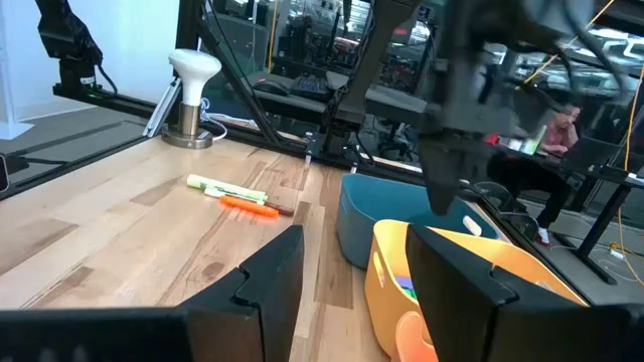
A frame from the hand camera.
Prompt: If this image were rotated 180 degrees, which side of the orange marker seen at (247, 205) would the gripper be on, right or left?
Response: left

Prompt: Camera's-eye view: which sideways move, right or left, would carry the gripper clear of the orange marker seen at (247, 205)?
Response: right

